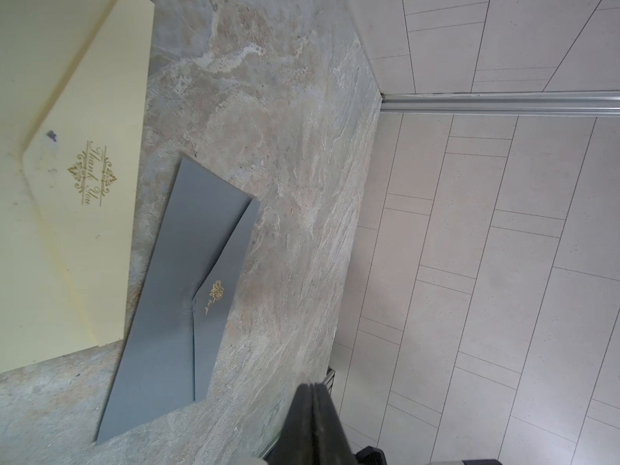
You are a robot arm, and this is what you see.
grey envelope pixel:
x=177, y=306
